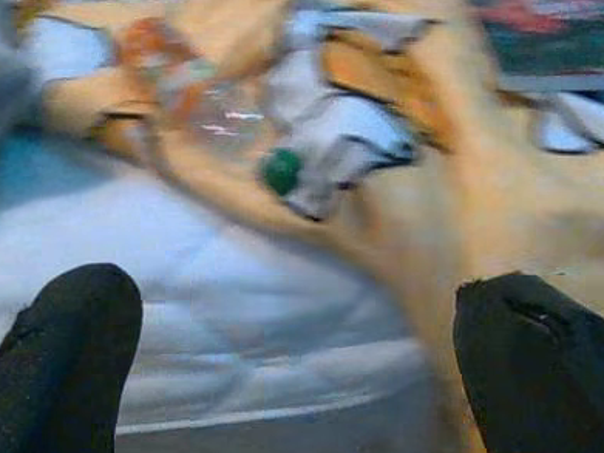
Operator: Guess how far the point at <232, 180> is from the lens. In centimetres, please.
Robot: 45 centimetres
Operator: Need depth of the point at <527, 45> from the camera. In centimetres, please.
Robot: 52 centimetres
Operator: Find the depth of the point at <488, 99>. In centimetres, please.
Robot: 47 centimetres
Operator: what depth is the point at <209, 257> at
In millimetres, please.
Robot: 440 millimetres
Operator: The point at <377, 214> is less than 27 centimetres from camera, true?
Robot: no
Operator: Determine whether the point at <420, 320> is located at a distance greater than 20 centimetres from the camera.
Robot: yes
